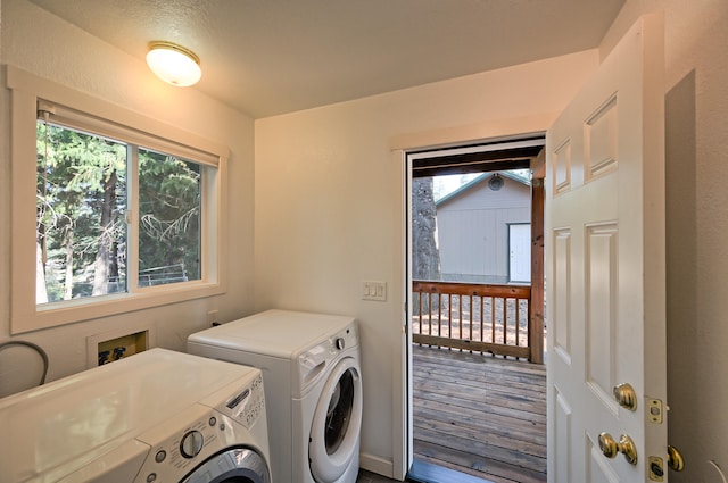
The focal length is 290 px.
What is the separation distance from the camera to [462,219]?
629 cm

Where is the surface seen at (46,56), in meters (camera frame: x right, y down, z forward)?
(-1.27, -0.74, 1.17)

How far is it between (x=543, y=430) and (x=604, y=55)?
242 centimetres

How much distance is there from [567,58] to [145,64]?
2.14 m

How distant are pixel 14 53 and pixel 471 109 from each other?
198 centimetres

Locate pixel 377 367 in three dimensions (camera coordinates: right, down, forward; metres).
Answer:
(0.08, 0.80, 1.85)

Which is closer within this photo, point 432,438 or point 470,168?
point 432,438

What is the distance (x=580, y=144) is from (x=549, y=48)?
0.70 m

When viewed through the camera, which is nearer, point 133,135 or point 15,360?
point 15,360

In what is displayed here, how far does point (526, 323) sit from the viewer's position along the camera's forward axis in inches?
143

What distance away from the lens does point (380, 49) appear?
1.41 m

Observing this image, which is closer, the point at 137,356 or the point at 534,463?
the point at 137,356

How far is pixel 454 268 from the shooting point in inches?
255

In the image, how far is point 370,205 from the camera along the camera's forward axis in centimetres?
188

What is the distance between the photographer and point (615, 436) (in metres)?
0.79

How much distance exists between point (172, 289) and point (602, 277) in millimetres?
2019

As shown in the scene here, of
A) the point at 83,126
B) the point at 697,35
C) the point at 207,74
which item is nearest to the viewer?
the point at 697,35

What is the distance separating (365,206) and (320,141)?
0.57 meters

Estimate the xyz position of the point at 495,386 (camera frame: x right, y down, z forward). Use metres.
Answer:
(1.27, 1.41, 2.84)

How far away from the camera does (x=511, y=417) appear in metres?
2.36

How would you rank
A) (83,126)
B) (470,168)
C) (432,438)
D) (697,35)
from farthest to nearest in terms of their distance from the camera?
(470,168) > (432,438) > (83,126) > (697,35)

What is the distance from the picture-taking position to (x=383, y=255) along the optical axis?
1847 millimetres

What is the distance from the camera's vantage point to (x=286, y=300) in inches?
84.2
